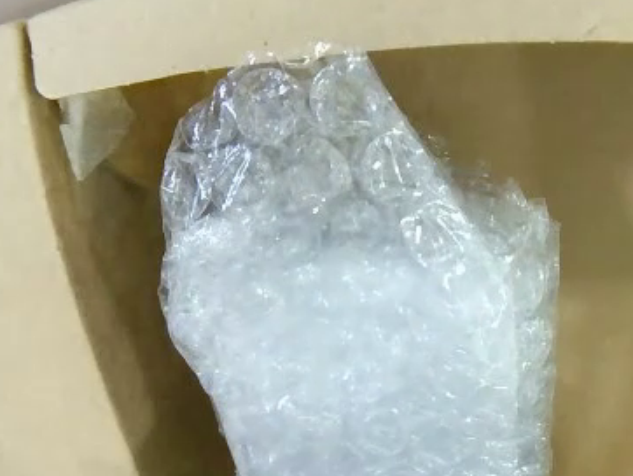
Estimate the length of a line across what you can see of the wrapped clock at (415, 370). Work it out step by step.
True span ≈ 5.8 cm
Endpoints: (189, 367), (555, 373)
Apparent span = √((555 - 189)² + (373 - 367)²) = 366 px
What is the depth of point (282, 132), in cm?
8.1
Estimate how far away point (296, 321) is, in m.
0.088
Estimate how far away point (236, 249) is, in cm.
8.6
